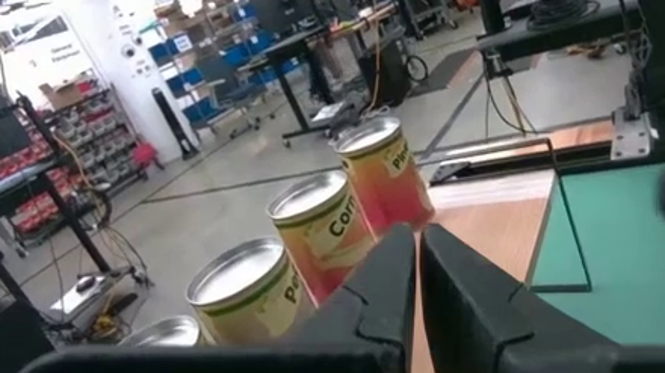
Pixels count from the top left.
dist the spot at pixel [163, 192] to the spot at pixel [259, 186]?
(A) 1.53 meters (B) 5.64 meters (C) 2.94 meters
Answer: (A)
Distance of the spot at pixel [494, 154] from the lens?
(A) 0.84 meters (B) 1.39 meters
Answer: (A)
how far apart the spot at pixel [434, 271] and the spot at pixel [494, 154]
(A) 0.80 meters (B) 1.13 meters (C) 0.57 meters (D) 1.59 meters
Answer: (A)
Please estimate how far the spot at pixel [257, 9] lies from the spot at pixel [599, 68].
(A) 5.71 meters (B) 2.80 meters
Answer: (B)
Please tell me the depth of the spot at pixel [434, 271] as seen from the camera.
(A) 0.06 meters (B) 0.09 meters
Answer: (B)
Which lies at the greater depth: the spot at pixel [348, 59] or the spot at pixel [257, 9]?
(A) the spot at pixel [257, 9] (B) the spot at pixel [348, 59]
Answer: (B)
